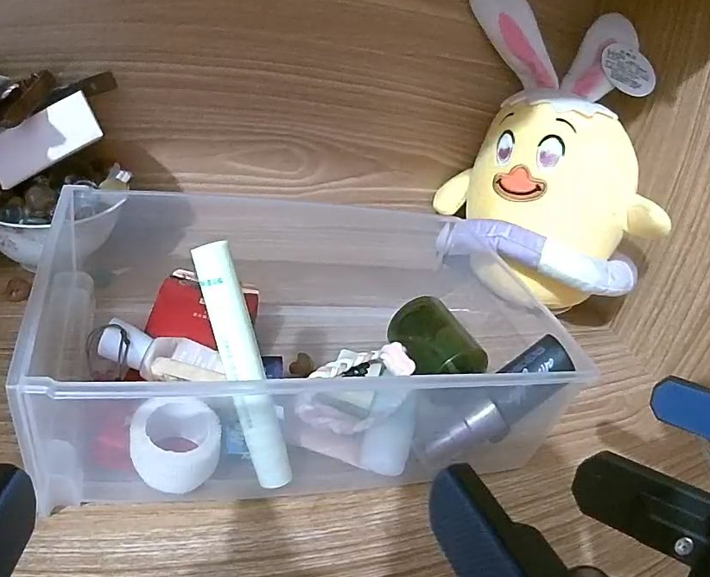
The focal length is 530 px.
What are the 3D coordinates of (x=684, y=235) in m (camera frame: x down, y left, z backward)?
(-0.048, -0.285, -0.387)

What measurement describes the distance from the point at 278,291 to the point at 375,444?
0.155 metres

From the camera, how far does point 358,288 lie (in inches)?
14.46

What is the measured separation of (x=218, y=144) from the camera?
0.395 m

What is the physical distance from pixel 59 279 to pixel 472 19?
1.279 feet

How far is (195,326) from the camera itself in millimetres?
270

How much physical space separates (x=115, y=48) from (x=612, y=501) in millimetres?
385

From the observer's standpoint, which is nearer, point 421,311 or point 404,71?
point 421,311

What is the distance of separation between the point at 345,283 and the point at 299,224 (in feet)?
0.197

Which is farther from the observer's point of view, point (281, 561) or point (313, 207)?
point (313, 207)

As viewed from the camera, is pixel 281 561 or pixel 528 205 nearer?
pixel 281 561

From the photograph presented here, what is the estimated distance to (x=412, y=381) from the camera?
20.0 centimetres

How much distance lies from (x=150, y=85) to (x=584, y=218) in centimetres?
33.3

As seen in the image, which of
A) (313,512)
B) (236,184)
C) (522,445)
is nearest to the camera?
(313,512)

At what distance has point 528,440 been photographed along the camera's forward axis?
26.2 centimetres

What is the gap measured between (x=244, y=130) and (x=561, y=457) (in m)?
0.325

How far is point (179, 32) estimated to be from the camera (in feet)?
1.106

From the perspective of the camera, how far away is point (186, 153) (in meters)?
0.389

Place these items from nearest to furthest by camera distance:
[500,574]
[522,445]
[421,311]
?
[500,574]
[522,445]
[421,311]

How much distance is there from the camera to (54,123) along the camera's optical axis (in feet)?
0.889

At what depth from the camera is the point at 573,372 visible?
0.238 m

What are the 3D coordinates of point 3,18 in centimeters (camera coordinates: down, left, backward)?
(-19.7, 23.0, -27.4)

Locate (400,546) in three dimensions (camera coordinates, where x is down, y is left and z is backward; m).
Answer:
(0.115, -0.025, -0.220)
